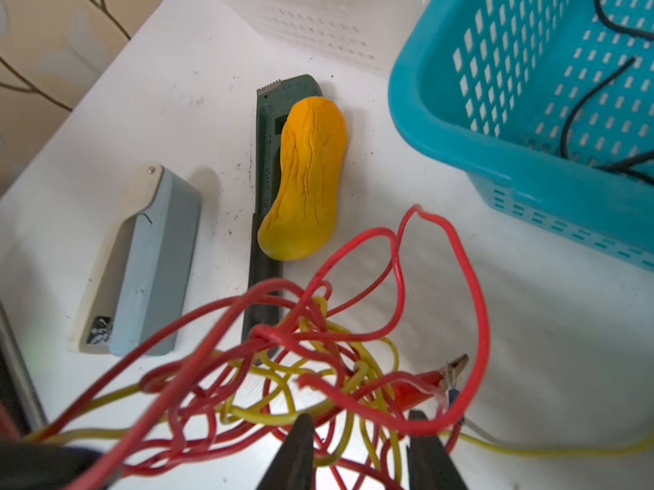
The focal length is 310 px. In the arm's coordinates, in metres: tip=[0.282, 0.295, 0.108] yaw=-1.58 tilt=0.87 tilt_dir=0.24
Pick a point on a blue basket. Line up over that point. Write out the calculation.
Blue basket: pixel (503, 55)
Spot straight below the gripper: (405, 404)
Error right in the image: about 0.073 m
Error up in the image: about 0.169 m
Image right, in the arm's axes = (cos(yaw), sin(yaw)) = (cos(-1.58), sin(-1.58)) = (-0.009, -1.000)
Image up, in the arm's axes = (-sin(yaw), cos(yaw)) = (1.000, -0.009)
Move = error right * image right + error up * image up = 0.073 * (-0.009, -1.000) + 0.169 * (1.000, -0.009) = (0.168, -0.075) m
Target = tip + move = (0.282, 0.295) + (0.168, -0.075) = (0.450, 0.220) m
Length of the move = sqrt(0.168^2 + (-0.075)^2) = 0.184 m
Lined up before the move (within 0.02 m)? 0.184 >= 0.02, so no
